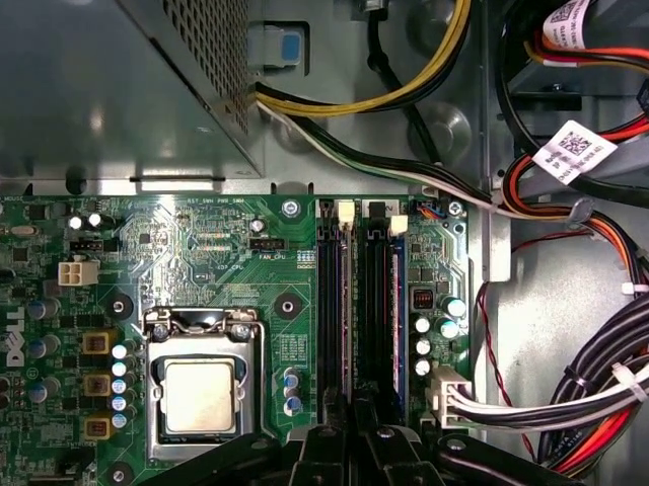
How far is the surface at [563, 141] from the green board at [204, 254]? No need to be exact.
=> 6 inches.
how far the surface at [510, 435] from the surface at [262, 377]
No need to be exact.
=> 5 inches.
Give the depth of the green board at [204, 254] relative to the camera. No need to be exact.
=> 7 inches.
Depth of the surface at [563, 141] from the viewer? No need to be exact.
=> 4 inches.
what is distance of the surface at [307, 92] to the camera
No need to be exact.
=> 7 inches.
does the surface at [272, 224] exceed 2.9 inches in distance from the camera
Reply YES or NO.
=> YES.
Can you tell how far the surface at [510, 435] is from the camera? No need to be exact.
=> 8 inches.
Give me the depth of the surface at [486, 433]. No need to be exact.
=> 8 inches.
